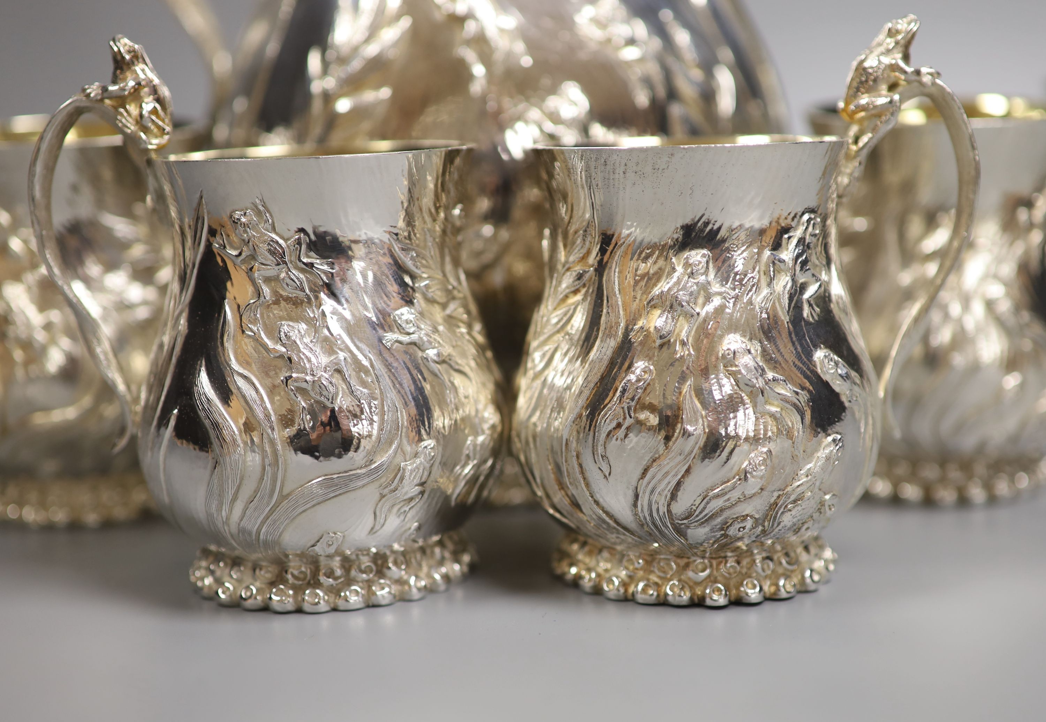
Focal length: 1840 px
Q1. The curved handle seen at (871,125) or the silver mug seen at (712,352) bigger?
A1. The silver mug.

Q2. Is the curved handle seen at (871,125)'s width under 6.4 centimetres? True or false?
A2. True.

